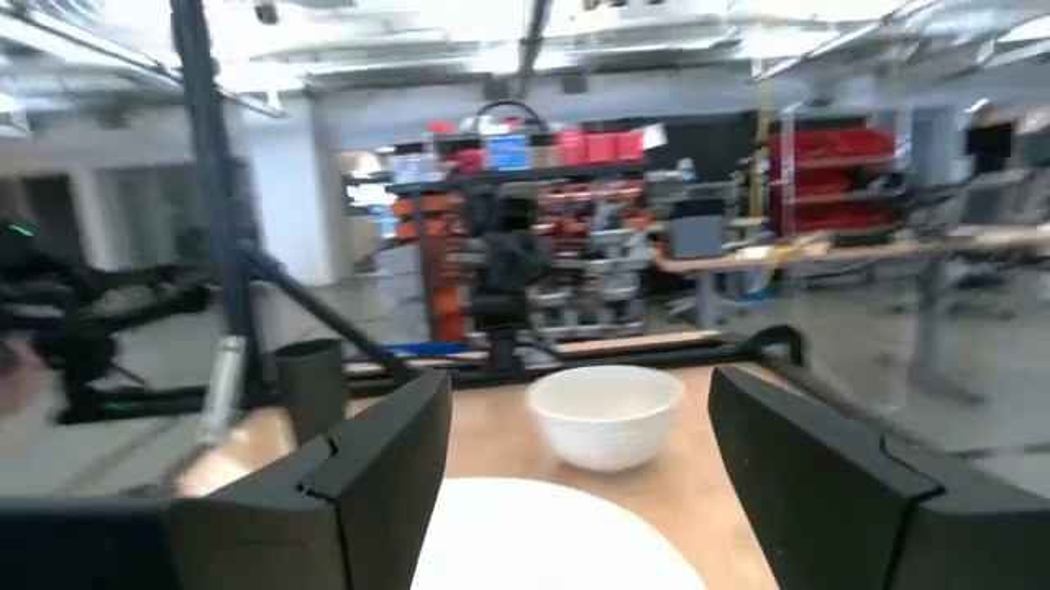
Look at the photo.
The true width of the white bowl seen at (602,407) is 12 centimeters.
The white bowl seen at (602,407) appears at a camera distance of 58 centimeters.
